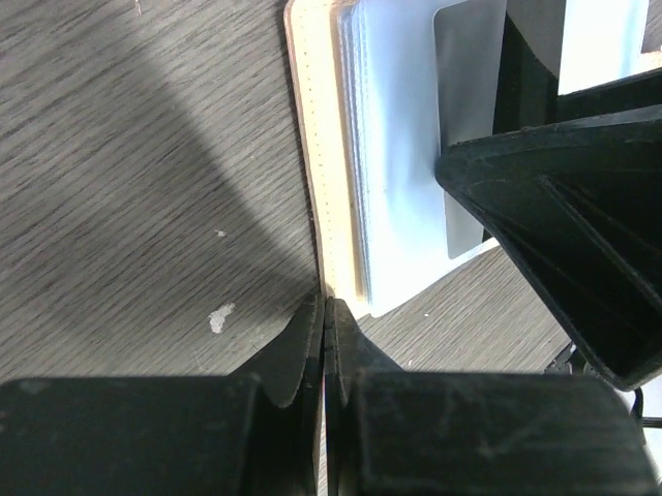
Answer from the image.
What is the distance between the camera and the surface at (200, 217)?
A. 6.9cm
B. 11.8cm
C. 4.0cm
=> B
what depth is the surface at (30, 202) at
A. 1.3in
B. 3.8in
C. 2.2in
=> B
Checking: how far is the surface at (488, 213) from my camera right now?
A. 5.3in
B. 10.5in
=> A
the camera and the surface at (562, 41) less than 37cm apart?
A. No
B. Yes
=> B
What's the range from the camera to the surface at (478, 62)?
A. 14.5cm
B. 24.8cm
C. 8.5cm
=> A
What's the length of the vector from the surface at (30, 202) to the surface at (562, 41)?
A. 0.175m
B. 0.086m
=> A
